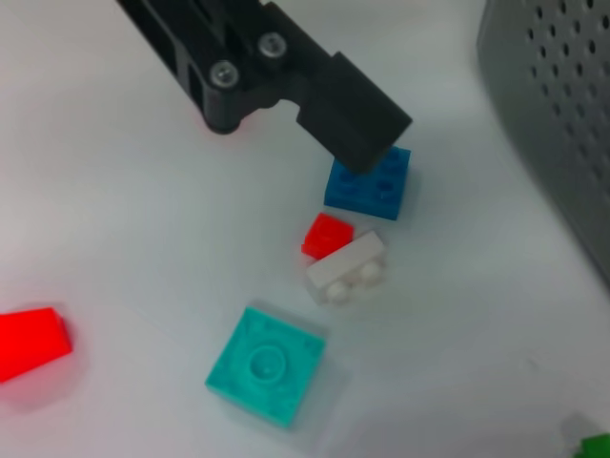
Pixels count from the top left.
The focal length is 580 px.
Judging by eye, point x=404, y=95 is 277 millimetres from the camera.
The depth of point x=183, y=133 is 263 millimetres.
From the lens, point x=207, y=170 is about 253 millimetres away.
